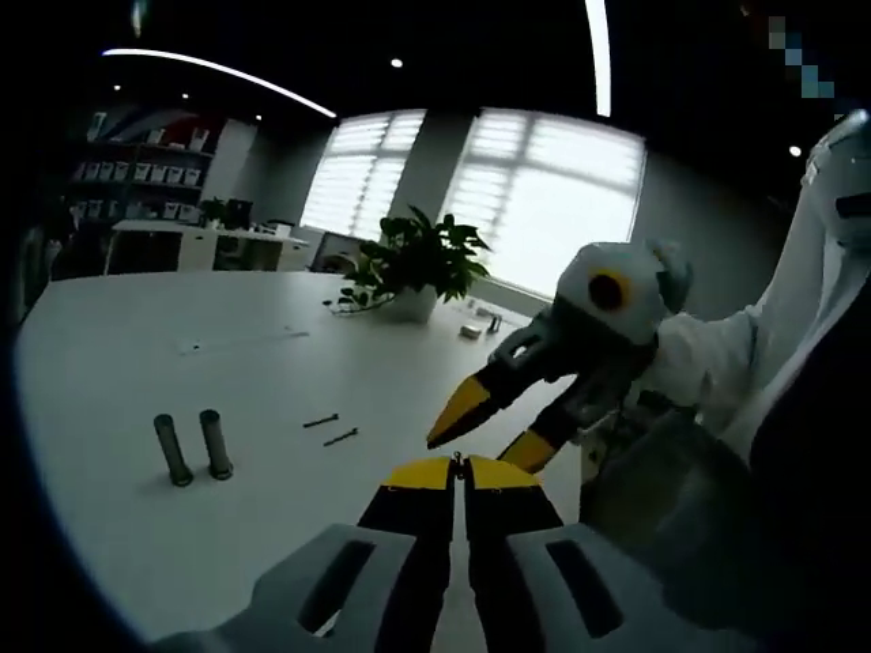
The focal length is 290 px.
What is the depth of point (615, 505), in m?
0.258
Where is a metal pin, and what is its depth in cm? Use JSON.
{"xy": [222, 461], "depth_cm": 17.6}
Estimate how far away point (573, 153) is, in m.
2.171
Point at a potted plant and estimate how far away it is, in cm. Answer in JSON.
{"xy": [425, 261], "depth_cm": 87.3}
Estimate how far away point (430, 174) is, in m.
2.692
